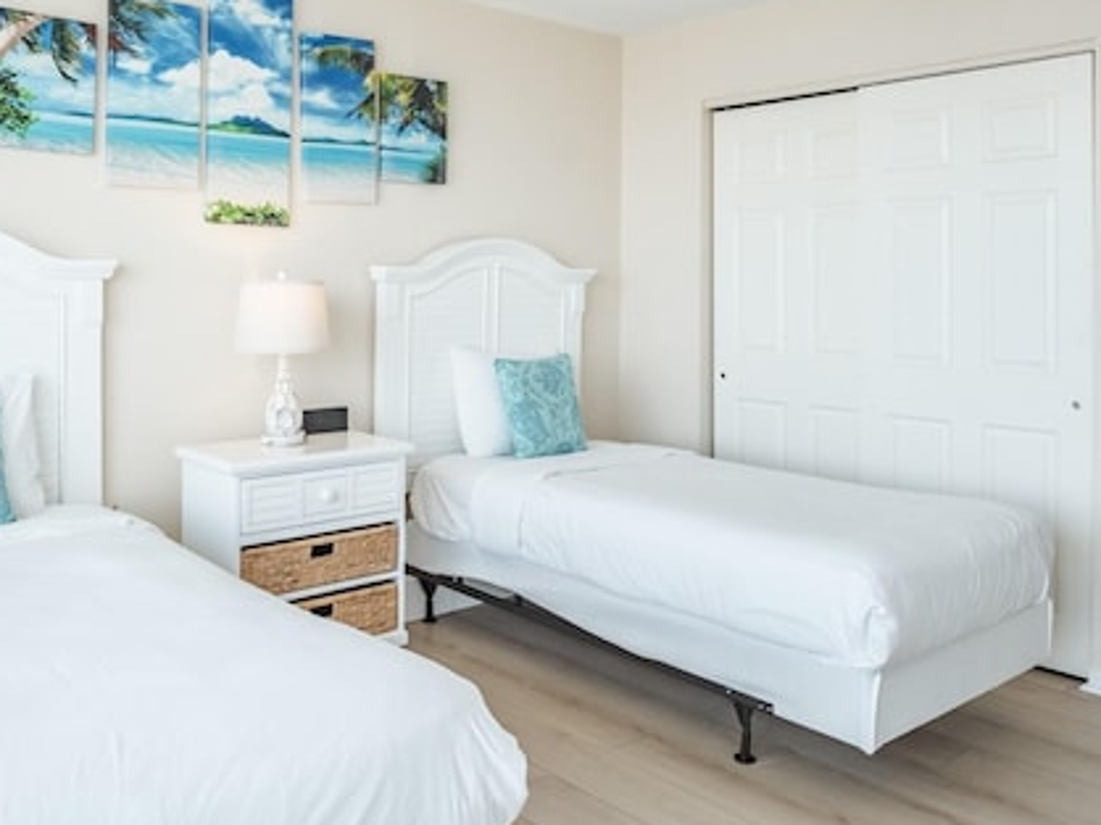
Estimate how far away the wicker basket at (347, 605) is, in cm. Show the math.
Edge pixels: (297, 606), (398, 585)
Actual span ≈ 35.9 cm
Apparent span = √((398 − 297)² + (606 − 585)²) = 103 px
Focal length ≈ 1040 px
Distance from the camera = focal length × actual span / apparent span = 1040 × 35.9 / 103 = 362.5 cm
